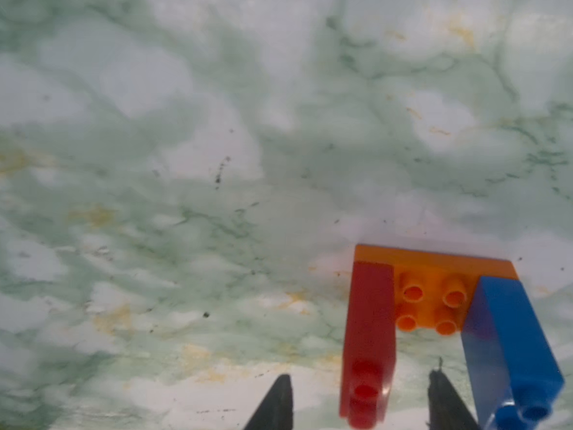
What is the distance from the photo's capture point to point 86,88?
12.0cm

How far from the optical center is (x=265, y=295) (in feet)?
0.503

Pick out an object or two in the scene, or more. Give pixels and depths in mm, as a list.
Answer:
- flat orange studded plate (431, 261): 116 mm
- upright red plastic brick (368, 327): 100 mm
- blue plastic brick (509, 341): 88 mm

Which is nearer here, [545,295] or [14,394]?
[545,295]

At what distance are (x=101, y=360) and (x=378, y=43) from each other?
212mm

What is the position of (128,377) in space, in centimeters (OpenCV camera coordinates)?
(-8.7, 8.7, 21.2)

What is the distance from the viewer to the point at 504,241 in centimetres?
11.1

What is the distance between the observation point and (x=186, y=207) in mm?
137

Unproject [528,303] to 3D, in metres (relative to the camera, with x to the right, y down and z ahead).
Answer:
(0.081, 0.028, 0.097)

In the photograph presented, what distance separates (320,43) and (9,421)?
316 millimetres

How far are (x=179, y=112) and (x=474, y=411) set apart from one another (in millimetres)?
196

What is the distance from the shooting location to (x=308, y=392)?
0.187 meters

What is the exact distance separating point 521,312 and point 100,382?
0.754ft

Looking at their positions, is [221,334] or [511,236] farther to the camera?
[221,334]

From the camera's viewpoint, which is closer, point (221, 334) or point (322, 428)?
point (221, 334)

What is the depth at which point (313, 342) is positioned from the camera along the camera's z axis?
163mm

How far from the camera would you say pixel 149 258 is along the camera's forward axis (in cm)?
15.6

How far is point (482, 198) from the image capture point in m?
0.105
